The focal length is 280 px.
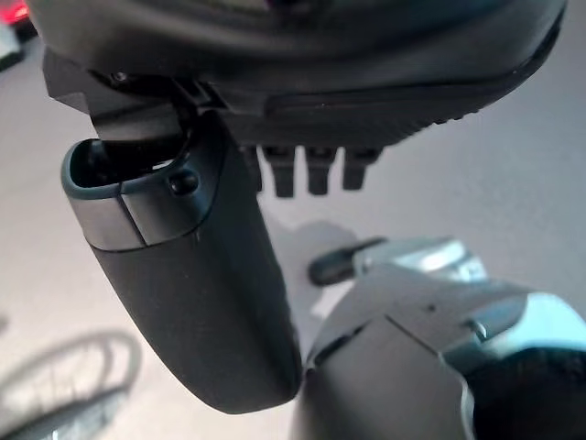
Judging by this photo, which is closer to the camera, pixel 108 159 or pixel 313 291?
pixel 108 159

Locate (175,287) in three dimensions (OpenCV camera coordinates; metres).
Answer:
(-0.029, 0.014, 0.068)

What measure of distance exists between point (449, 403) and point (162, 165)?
0.297 feet

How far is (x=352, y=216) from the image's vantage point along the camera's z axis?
603 millimetres

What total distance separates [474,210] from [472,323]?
0.64 m

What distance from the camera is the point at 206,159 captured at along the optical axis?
61mm

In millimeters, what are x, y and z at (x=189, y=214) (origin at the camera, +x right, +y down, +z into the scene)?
(-22, -3, 59)

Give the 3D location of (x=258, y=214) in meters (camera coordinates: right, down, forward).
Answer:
(-0.009, -0.004, 0.077)

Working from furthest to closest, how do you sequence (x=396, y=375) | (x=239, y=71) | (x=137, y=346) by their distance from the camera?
(x=137, y=346) → (x=396, y=375) → (x=239, y=71)

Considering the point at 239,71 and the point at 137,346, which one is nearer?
the point at 239,71

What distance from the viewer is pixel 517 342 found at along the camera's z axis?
11.3cm

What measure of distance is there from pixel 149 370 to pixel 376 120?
0.63 meters

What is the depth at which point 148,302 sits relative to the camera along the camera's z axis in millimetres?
71

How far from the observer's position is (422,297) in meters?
0.11

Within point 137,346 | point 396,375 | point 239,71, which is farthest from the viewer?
point 137,346

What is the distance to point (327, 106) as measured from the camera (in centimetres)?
6.0

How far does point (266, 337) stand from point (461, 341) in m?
0.06

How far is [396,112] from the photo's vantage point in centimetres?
6.0

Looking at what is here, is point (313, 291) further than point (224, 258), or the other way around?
point (313, 291)

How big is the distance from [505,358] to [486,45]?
0.391 ft

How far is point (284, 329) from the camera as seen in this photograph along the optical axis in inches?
3.38

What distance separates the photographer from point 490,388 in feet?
0.28

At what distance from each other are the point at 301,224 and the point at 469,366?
0.51 m
